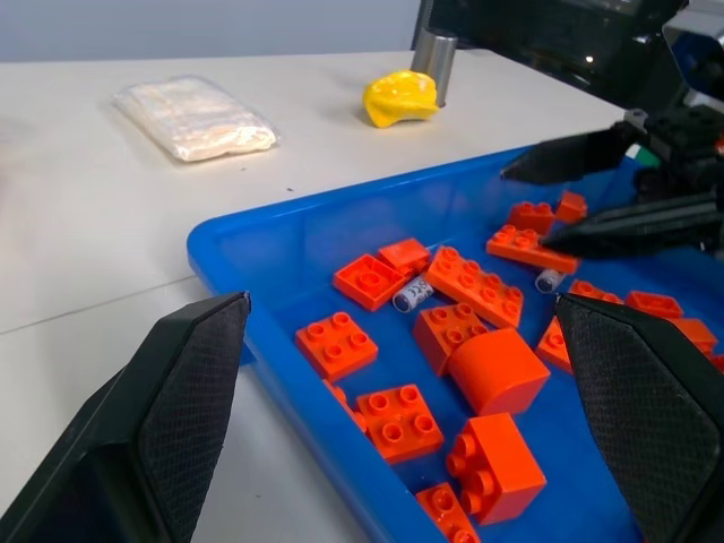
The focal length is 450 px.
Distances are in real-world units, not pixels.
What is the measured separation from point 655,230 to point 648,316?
5.38 inches

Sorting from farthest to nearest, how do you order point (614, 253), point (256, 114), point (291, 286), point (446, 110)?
point (446, 110) → point (256, 114) → point (291, 286) → point (614, 253)

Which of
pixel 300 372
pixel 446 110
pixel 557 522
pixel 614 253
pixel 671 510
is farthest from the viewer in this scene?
pixel 446 110

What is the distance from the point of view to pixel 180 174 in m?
0.343

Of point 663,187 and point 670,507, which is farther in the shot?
point 663,187

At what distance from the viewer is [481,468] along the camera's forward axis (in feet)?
0.542

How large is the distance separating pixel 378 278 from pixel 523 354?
0.293 feet

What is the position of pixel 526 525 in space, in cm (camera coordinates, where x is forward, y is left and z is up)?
(17.4, -6.5, -10.0)

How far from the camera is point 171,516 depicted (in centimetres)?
6.2

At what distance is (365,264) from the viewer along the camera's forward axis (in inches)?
10.61

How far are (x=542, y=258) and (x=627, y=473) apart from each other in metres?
0.236

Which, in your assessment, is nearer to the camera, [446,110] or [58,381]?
[58,381]

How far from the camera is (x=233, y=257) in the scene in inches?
8.23

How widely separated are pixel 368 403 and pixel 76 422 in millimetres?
145

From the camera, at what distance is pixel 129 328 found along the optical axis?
222 millimetres

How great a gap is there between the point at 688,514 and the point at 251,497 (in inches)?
5.88

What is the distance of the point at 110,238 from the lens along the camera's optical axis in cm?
27.1

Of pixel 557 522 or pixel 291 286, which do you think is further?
pixel 291 286

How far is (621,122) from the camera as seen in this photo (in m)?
0.252

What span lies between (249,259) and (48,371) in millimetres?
103

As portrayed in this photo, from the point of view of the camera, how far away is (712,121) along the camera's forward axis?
212 mm

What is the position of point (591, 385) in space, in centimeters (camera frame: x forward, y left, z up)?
(8.7, -4.5, -2.2)

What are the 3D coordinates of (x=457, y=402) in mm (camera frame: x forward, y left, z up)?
(215, -46, -62)
